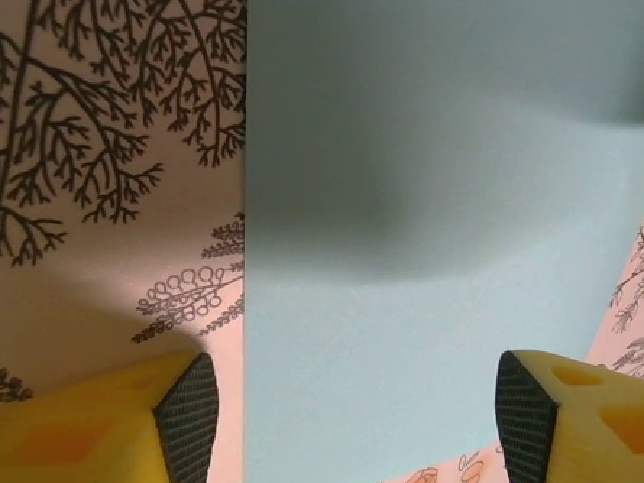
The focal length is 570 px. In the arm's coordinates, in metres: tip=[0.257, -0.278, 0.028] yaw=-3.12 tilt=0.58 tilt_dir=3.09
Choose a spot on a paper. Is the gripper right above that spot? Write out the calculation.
Paper: at (440, 112)
Going straight down, the gripper lands at: (313, 327)
Error right in the picture ≈ 0.027 m
Error up in the picture ≈ 0.037 m
Picture right, in the arm's axes = (cos(yaw), sin(yaw)) = (cos(-3.12), sin(-3.12)) = (-1.000, -0.022)
Picture up, in the arm's axes = (-sin(yaw), cos(yaw)) = (0.022, -1.000)
Move = error right × picture right + error up × picture up = 0.027 × (-1.000, -0.022) + 0.037 × (0.022, -1.000) = (-0.026, -0.038) m
New position = tip + move = (0.257, -0.278) + (-0.026, -0.038) = (0.231, -0.316) m
Length of the move = √((-0.026)² + (-0.038)²) = 0.046 m
Lined up (within 0.02 m)? 0.046 ≥ 0.02, so no
